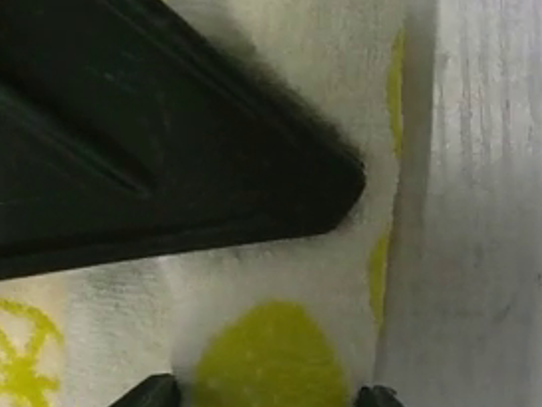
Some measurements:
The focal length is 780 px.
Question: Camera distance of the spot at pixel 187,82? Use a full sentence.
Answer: The spot at pixel 187,82 sits 11.8 cm from the camera.

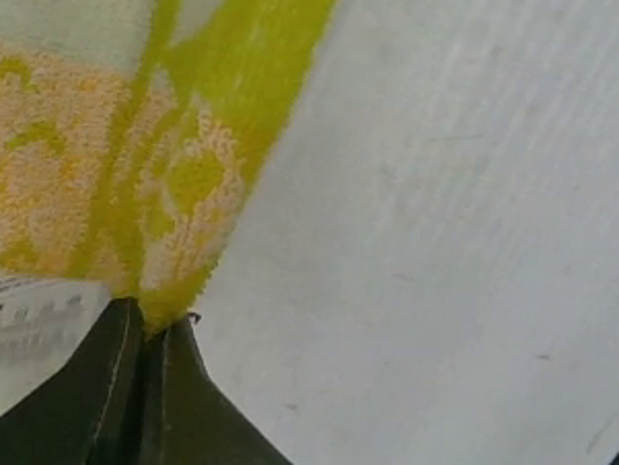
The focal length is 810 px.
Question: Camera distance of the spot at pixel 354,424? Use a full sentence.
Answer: The spot at pixel 354,424 sits 21.4 cm from the camera.

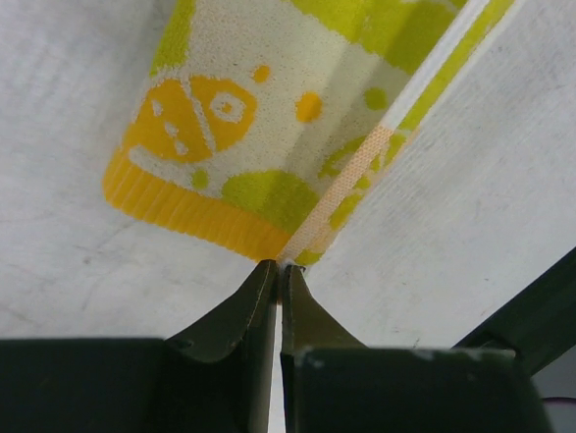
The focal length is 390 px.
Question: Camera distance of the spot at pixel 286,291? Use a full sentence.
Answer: The spot at pixel 286,291 sits 11.4 cm from the camera.

